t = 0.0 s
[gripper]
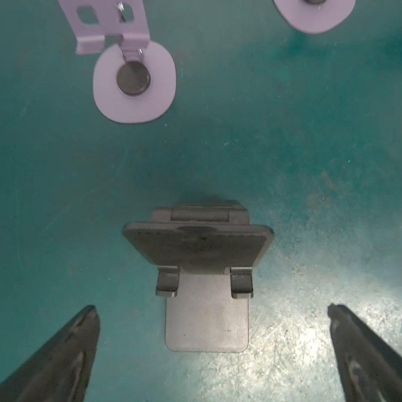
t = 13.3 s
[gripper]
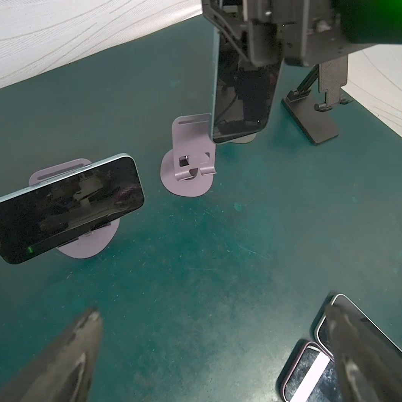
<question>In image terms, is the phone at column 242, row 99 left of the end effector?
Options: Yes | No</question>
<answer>No</answer>
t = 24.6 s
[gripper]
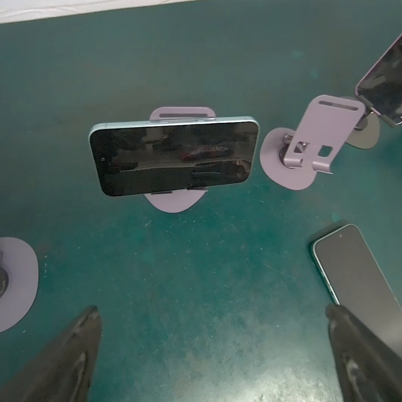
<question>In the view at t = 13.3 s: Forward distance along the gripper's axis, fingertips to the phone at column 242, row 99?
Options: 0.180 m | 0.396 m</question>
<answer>0.180 m</answer>
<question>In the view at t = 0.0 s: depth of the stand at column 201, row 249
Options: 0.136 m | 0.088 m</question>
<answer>0.136 m</answer>
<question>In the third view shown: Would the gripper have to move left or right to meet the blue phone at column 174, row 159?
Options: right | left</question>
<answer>left</answer>
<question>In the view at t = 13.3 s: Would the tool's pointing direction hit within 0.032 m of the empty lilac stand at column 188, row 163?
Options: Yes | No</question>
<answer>No</answer>
